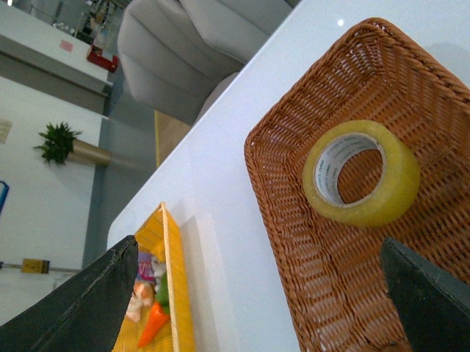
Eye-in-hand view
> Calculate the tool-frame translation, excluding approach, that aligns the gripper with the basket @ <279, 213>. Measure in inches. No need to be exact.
Right 2 in, then down 6 in.
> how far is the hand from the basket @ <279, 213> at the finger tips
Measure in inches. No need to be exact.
Approximately 12 in.
